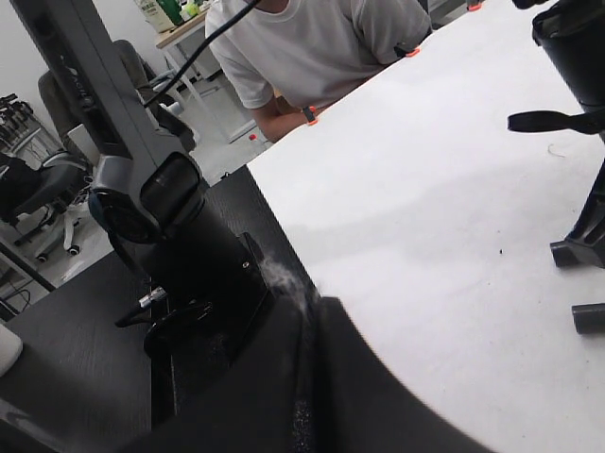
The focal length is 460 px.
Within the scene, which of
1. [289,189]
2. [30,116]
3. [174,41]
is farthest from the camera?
[30,116]

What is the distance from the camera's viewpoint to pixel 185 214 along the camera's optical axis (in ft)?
1.515

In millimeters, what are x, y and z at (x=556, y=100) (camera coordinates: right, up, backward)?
(248, 107, -469)

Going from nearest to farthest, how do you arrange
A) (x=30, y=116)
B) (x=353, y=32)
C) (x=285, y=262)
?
(x=285, y=262)
(x=353, y=32)
(x=30, y=116)

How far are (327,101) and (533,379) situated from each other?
87.9 cm

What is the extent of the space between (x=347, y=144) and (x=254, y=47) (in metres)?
0.479

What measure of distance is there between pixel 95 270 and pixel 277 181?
361 millimetres

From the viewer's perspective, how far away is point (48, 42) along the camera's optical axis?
0.339 meters

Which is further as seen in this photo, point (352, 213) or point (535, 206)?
point (352, 213)

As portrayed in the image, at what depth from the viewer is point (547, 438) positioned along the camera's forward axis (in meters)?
0.258

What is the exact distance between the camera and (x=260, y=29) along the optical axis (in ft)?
3.198

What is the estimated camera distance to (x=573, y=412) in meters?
0.260

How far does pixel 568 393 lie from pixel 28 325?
0.782 meters

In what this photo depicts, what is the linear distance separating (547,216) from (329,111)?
1.467 ft

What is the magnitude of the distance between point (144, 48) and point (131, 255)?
3.650 meters

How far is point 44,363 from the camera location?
627 millimetres

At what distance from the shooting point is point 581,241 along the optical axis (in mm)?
271

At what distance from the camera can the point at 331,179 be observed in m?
0.592

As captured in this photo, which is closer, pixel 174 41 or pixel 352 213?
pixel 352 213

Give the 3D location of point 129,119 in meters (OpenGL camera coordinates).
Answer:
(-0.155, 0.075, -0.396)

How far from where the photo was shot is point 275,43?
992mm

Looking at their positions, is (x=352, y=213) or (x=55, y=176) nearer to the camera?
(x=352, y=213)

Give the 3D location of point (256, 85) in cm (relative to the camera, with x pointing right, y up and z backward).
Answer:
(-12.8, 29.0, -109.8)
